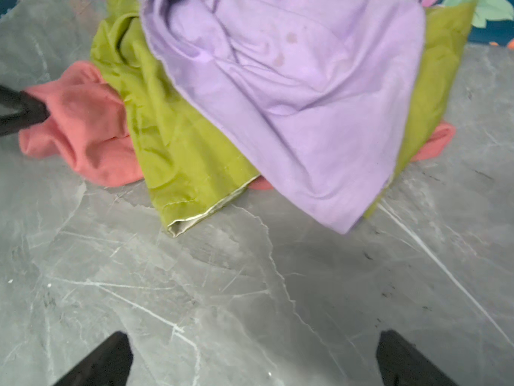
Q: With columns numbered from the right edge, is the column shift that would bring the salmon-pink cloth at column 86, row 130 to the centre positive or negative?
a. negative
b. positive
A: a
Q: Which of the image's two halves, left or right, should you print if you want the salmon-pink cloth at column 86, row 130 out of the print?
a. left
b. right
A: b
